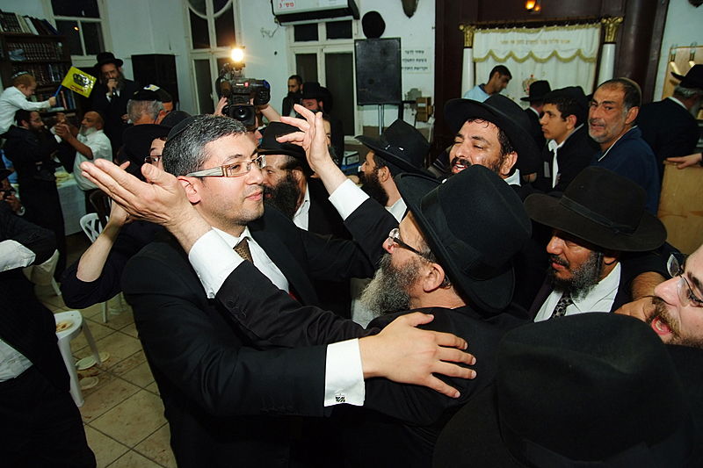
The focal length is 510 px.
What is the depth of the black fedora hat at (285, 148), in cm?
218.0
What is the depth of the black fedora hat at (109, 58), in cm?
500.0
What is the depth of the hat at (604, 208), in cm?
126.5
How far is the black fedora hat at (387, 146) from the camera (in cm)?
187.0
